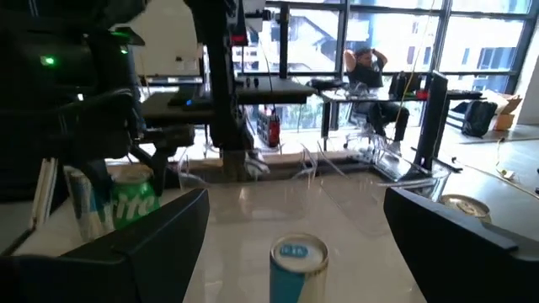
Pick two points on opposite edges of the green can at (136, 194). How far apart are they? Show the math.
True span ~ 6.0 cm
Edge pixels: (113, 201), (153, 189)
Apparent span = sqrt((153 - 113)**2 + (201 - 189)**2) = 42 px
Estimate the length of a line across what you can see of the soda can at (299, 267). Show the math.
True span ~ 4.9 cm
Edge pixels: (270, 267), (326, 268)
Apparent span = sqrt((326 - 270)**2 + (268 - 267)**2) = 56 px
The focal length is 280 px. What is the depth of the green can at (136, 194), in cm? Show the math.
Depth = focal length * true span / apparent span = 280 * 6.0 / 42 = 40.0 cm
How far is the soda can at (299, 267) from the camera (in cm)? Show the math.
Depth = focal length * true span / apparent span = 280 * 4.9 / 56 = 24.5 cm
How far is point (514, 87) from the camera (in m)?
4.79
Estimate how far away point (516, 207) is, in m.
2.44
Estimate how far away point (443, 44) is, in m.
4.26
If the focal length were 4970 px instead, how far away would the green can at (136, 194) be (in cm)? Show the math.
Depth = focal length * true span / apparent span = 4970 * 6.0 / 42 = 710.0 cm
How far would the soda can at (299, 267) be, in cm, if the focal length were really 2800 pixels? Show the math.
Depth = focal length * true span / apparent span = 2800 * 4.9 / 56 = 245.0 cm
